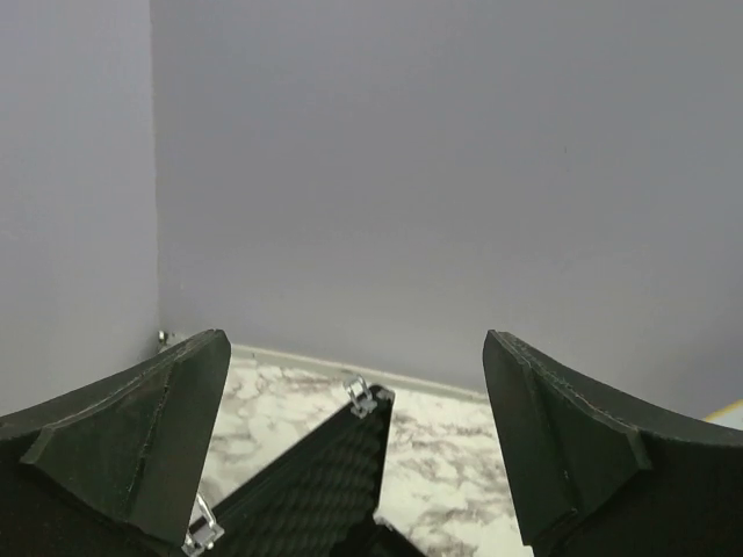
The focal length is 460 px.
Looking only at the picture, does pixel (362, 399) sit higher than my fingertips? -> No.
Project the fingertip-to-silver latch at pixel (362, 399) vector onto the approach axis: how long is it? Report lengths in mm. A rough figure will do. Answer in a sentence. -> The approach-axis offset between the TCP and the silver latch at pixel (362, 399) is 135 mm.
